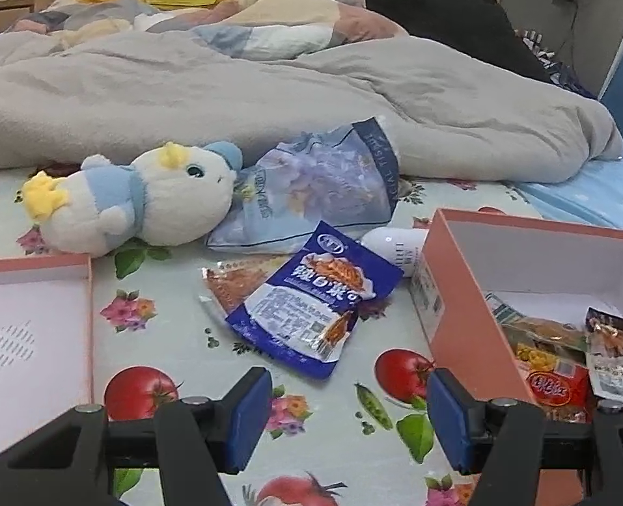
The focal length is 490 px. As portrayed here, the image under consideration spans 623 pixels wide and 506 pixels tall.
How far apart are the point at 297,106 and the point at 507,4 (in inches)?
69.60

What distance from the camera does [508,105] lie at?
3.035ft

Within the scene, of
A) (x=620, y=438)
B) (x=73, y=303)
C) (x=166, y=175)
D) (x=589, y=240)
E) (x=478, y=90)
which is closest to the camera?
(x=620, y=438)

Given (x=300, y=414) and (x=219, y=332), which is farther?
(x=219, y=332)

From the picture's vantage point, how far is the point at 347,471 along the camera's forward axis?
1.244ft

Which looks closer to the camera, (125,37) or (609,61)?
(125,37)

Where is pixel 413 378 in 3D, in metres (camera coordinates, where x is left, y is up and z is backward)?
(-0.101, -0.126, -0.472)

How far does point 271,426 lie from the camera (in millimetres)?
402

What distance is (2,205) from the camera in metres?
0.561

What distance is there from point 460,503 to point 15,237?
56.8 cm

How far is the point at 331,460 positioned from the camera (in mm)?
385

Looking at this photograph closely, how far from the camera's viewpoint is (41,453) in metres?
0.075

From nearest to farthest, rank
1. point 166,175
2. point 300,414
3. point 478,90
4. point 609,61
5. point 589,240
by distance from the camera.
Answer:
1. point 300,414
2. point 166,175
3. point 589,240
4. point 478,90
5. point 609,61

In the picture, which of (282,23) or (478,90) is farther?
(282,23)

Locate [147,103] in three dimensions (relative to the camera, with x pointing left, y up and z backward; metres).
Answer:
(0.252, 0.228, -0.691)

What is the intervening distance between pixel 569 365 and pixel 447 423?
0.419 metres

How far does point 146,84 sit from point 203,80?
4.36 inches

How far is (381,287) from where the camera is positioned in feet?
1.779

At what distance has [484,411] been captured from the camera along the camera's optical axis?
0.105 metres

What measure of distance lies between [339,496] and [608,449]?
0.332 meters

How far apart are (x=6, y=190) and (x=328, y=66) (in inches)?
26.07

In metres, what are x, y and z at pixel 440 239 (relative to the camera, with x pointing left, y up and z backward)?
(-0.134, 0.015, -0.497)

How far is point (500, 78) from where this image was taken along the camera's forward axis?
3.312 ft
